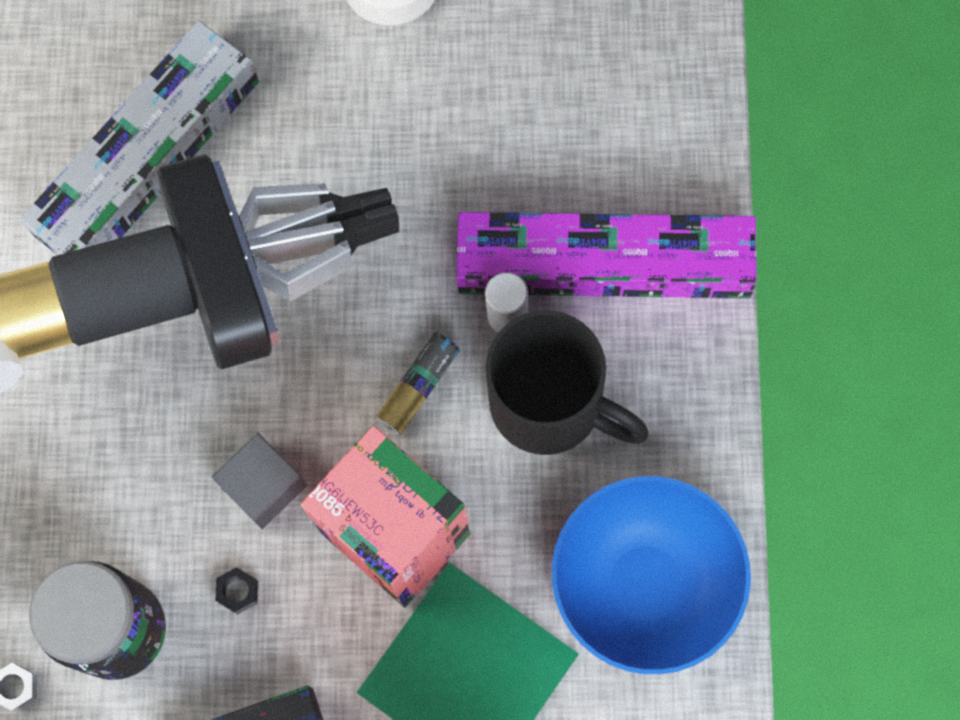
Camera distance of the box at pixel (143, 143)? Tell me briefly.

That's 1228 millimetres.

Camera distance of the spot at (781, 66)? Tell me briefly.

That's 2250 millimetres.

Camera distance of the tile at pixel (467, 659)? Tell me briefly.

That's 1173 millimetres.

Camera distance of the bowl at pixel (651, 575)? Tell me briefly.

That's 1182 millimetres.

